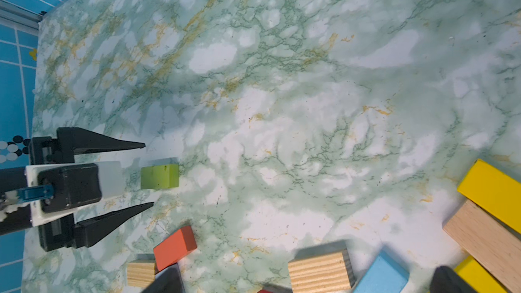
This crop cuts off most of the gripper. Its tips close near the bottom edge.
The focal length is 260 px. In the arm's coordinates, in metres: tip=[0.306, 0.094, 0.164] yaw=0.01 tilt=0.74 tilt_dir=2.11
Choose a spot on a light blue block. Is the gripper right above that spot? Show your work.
Light blue block: at (384, 280)
Going straight down, the gripper lands at: (372, 222)
Offset right in the picture ≈ 0.010 m
Offset up in the picture ≈ -0.040 m
Picture right, in the arm's axes = (cos(yaw), sin(yaw)) = (cos(0.01), sin(0.01)) = (1.000, 0.010)
Picture up, in the arm's axes = (-sin(yaw), cos(yaw)) = (-0.010, 1.000)
Move = offset right * picture right + offset up * picture up = 0.010 * (1.000, 0.010) + (-0.040) * (-0.010, 1.000) = (0.010, -0.040) m
Goal = tip + move = (0.306, 0.094) + (0.010, -0.040) = (0.316, 0.054) m
Distance to move = sqrt(0.010^2 + (-0.040)^2) = 0.041 m
Lined up (within 0.02 m)? 0.041 >= 0.02, so no
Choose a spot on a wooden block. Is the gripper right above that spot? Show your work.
Wooden block: at (507, 200)
Going straight down, the gripper lands at: (372, 222)
Offset right in the picture ≈ 0.096 m
Offset up in the picture ≈ 0.022 m
Picture right, in the arm's axes = (cos(yaw), sin(yaw)) = (cos(0.01), sin(0.01)) = (1.000, 0.010)
Picture up, in the arm's axes = (-sin(yaw), cos(yaw)) = (-0.010, 1.000)
Move = offset right * picture right + offset up * picture up = 0.096 * (1.000, 0.010) + 0.022 * (-0.010, 1.000) = (0.096, 0.023) m
Goal = tip + move = (0.306, 0.094) + (0.096, 0.023) = (0.402, 0.117) m
Distance to move = sqrt(0.096^2 + 0.023^2) = 0.099 m
Lined up (within 0.02 m)? 0.099 >= 0.02, so no
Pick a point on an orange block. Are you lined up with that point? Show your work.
Orange block: at (178, 245)
Going straight down, the gripper lands at: (372, 222)
Offset right in the picture ≈ -0.224 m
Offset up in the picture ≈ -0.038 m
Picture right, in the arm's axes = (cos(yaw), sin(yaw)) = (cos(0.01), sin(0.01)) = (1.000, 0.010)
Picture up, in the arm's axes = (-sin(yaw), cos(yaw)) = (-0.010, 1.000)
Move = offset right * picture right + offset up * picture up = -0.224 * (1.000, 0.010) + (-0.038) * (-0.010, 1.000) = (-0.224, -0.040) m
Goal = tip + move = (0.306, 0.094) + (-0.224, -0.040) = (0.082, 0.054) m
Distance to move = sqrt((-0.224)^2 + (-0.040)^2) = 0.228 m
Lined up (within 0.02 m)? 0.228 >= 0.02, so no
